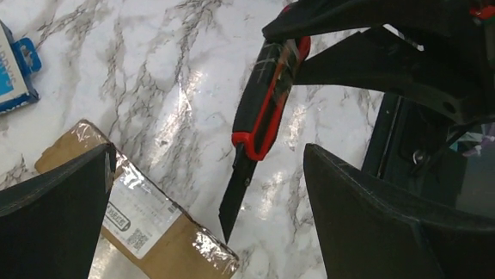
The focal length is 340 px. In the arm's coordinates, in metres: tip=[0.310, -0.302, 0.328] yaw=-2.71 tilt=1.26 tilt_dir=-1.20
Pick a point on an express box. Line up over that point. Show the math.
Express box: at (147, 221)
Where the gripper would land: (176, 205)
Offset right in the image ≈ -0.030 m
Offset up in the image ≈ -0.017 m
Image right, in the arm's axes = (cos(yaw), sin(yaw)) = (cos(-2.71), sin(-2.71)) = (-0.908, -0.418)
Image up, in the arm's axes = (-sin(yaw), cos(yaw)) = (0.418, -0.908)
Move = offset right × image right + offset up × image up = -0.030 × (-0.908, -0.418) + (-0.017) × (0.418, -0.908) = (0.020, 0.028) m
Goal = tip + move = (0.310, -0.302) + (0.020, 0.028) = (0.330, -0.274) m
Length of the move = √(0.020² + 0.028²) = 0.034 m
Lined up before moving (within 0.02 m)? 0.034 ≥ 0.02, so no
